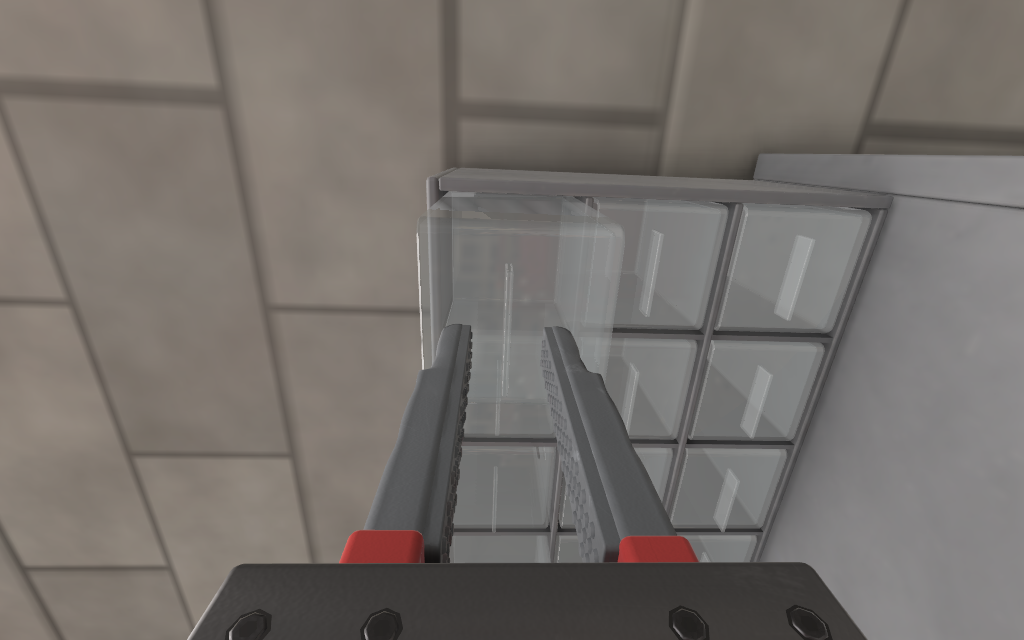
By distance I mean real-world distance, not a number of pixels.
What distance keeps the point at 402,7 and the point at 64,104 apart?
12.48 inches

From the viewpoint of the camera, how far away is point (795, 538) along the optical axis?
0.349 meters

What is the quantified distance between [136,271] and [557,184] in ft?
1.488

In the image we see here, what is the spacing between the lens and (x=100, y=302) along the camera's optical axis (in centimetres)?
44.4

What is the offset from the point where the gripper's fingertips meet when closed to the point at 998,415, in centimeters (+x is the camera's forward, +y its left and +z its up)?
(4.4, -24.9, -3.9)

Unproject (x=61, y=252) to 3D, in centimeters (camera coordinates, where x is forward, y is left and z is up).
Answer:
(42.3, 45.6, 6.8)

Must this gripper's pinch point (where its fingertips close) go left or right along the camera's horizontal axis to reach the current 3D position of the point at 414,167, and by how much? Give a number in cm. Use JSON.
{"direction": "left", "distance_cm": 9.2}

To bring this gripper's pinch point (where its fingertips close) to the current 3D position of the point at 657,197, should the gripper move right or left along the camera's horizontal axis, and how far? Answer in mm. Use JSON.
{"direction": "right", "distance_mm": 94}

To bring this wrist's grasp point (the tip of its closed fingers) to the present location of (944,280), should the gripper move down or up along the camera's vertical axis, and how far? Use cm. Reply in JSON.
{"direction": "up", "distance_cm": 3.2}

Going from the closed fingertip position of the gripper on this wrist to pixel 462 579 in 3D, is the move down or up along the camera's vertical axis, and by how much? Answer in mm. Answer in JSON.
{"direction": "down", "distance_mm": 24}

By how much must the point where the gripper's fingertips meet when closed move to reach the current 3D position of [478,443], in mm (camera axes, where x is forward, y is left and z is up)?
(164, 24, -88)

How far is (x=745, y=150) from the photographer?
16.19 inches

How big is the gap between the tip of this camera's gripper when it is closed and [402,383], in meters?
0.357

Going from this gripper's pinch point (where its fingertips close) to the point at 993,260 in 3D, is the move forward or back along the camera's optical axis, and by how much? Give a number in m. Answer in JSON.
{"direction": "forward", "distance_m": 0.048}

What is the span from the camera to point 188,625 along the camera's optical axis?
638 millimetres

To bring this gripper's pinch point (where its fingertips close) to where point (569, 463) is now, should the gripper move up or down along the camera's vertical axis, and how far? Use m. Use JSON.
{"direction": "down", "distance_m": 0.025}

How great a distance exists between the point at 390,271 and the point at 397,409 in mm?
173

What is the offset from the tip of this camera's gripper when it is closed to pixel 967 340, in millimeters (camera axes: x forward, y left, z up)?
(59, -249, -1)

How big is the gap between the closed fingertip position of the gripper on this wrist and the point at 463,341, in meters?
0.024

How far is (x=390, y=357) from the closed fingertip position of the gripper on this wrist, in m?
0.344
